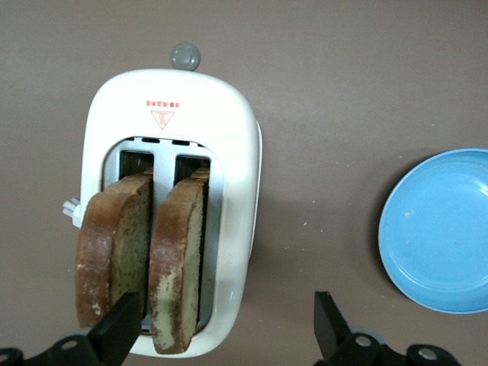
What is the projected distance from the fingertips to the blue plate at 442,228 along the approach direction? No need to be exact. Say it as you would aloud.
one hundred ninety-four millimetres
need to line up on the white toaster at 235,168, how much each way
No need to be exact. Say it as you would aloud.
three millimetres right; seventy-one millimetres up
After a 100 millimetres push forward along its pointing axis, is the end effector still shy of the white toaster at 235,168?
nope
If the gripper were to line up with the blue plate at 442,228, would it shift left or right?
right
